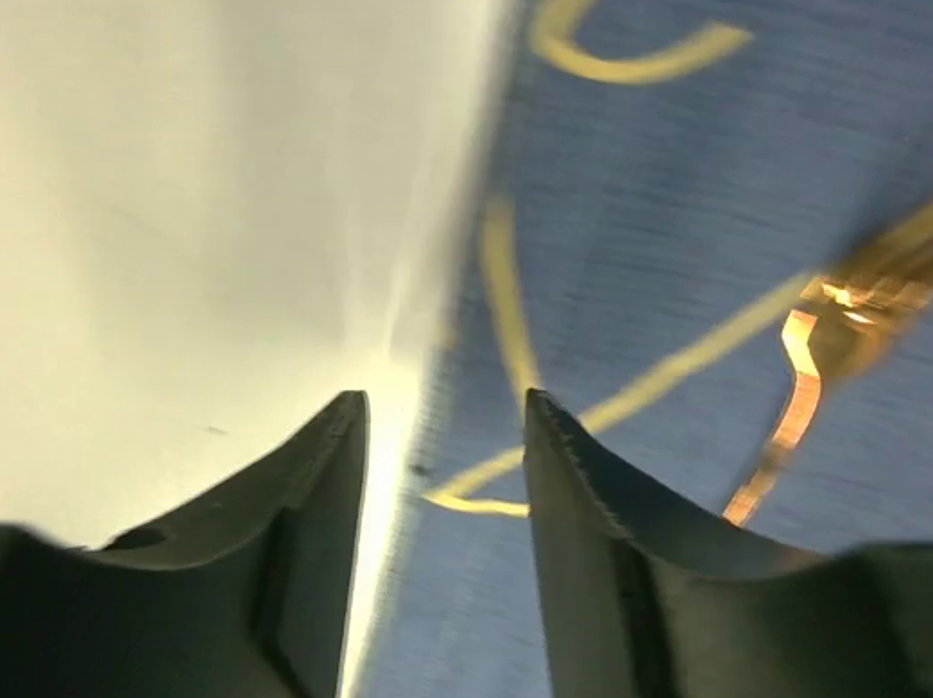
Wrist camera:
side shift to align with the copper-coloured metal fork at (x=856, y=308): 8.8 cm right.
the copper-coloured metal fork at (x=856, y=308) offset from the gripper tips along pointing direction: 1.6 cm.
